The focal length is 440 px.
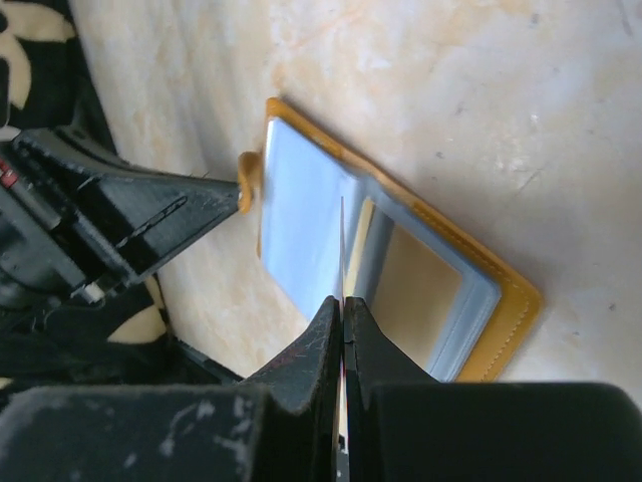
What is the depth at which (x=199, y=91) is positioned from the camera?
301 mm

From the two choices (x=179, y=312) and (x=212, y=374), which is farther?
(x=179, y=312)

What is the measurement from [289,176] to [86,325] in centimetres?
40.9

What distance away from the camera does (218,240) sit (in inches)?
13.68

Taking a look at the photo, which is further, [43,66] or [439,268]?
[43,66]

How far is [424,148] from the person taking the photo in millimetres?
154

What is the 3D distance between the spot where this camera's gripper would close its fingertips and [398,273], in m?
0.031

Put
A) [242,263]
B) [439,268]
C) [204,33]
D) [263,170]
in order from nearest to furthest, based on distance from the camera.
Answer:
[439,268], [263,170], [204,33], [242,263]

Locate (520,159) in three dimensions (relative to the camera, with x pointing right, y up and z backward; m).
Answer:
(0.060, 0.025, -0.125)

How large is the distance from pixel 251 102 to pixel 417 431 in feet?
0.783

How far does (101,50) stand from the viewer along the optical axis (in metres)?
0.470

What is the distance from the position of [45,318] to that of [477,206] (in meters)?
0.509

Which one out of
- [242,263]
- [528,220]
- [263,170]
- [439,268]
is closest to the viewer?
[528,220]

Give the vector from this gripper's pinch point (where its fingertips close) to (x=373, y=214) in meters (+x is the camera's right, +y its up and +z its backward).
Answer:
(0.012, 0.032, -0.025)

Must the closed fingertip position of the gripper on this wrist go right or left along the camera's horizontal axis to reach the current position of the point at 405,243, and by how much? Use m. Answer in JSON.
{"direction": "right", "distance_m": 0.023}

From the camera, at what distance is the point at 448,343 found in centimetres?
15.9

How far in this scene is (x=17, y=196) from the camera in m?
0.243

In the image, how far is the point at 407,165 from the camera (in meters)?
0.163

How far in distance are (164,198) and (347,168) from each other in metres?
0.133

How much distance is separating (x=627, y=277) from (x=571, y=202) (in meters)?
0.025

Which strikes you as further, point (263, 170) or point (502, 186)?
point (263, 170)

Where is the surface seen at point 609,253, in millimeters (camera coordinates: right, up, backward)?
(79, -3, -111)

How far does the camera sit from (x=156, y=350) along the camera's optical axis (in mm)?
540

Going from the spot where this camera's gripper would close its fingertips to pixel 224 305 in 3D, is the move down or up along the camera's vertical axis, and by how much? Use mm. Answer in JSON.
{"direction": "down", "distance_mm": 34}

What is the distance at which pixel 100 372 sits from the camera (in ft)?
1.742

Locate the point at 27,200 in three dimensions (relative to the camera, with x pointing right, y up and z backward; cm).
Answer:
(-15.6, 2.2, -24.4)

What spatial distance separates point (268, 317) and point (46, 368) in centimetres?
36.3
